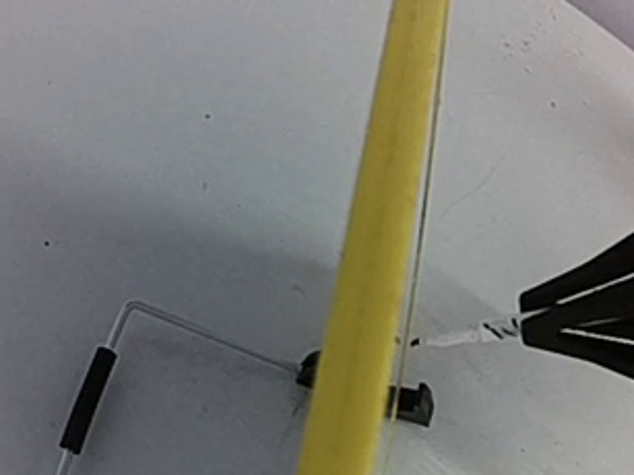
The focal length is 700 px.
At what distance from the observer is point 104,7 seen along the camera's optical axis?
489 millimetres

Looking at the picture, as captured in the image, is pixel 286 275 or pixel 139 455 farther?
pixel 286 275

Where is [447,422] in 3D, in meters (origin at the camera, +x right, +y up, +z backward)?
(0.072, -0.101, -0.374)

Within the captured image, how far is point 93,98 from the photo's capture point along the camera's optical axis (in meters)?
0.435

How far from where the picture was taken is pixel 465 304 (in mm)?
424

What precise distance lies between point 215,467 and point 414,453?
10.7 cm

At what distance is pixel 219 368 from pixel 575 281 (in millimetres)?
181

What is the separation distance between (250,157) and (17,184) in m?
0.145

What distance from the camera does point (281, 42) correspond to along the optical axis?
51.8 cm

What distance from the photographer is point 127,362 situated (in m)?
0.343

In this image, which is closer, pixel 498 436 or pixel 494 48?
pixel 498 436

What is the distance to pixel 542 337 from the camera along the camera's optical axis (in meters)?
0.294

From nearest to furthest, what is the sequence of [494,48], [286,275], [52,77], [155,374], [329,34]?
[155,374]
[286,275]
[52,77]
[329,34]
[494,48]

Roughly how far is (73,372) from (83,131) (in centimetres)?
16.1

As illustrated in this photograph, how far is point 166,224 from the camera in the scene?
1.303 ft

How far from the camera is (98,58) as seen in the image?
457 millimetres

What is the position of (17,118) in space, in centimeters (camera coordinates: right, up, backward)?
(-18.6, 7.7, -40.9)
